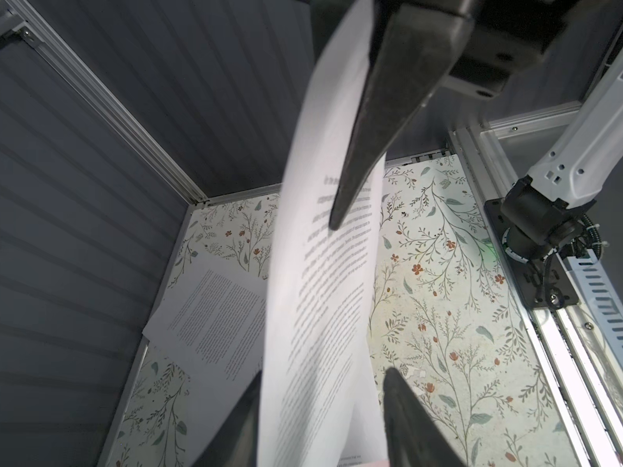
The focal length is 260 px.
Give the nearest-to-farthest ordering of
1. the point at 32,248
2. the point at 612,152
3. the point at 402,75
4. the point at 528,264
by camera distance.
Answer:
1. the point at 402,75
2. the point at 612,152
3. the point at 528,264
4. the point at 32,248

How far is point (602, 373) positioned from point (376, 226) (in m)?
0.421

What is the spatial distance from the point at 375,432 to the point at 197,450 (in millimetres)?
292

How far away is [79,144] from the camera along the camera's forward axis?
1.799 feet

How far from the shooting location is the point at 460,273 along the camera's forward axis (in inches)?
17.49

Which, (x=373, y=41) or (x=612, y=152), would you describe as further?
(x=612, y=152)

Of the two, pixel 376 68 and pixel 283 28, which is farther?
pixel 283 28

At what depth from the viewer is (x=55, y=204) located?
49.7 cm

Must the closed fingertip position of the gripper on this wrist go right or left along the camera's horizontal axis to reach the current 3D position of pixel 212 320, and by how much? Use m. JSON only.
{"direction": "left", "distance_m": 0.209}

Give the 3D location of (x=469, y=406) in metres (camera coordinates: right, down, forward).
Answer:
(0.220, 0.224, 0.351)

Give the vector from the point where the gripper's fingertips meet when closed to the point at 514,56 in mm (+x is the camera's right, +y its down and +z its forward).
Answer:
(72, -113, 0)

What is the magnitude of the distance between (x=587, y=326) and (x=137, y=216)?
0.872m

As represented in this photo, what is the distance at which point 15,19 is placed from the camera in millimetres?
462

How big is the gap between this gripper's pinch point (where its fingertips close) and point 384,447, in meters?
0.362

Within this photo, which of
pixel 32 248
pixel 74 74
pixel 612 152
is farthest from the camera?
pixel 74 74

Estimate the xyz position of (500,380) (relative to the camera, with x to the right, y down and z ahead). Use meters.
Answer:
(0.267, 0.193, 0.353)

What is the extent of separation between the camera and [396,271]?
48.4cm

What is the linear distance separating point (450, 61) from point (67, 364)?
67.0cm

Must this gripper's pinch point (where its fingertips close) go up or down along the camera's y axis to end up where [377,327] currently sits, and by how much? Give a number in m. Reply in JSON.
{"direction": "down", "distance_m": 0.100}

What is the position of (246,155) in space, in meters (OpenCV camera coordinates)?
(-0.170, -0.193, 0.705)

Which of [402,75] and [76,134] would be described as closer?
[402,75]

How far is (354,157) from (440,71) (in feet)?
0.111

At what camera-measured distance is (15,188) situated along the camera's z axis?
44.9 cm

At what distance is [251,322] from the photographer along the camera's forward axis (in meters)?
0.526

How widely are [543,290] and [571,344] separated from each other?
0.241 ft

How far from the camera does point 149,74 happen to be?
1.815ft

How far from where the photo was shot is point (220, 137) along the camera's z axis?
66.5 cm
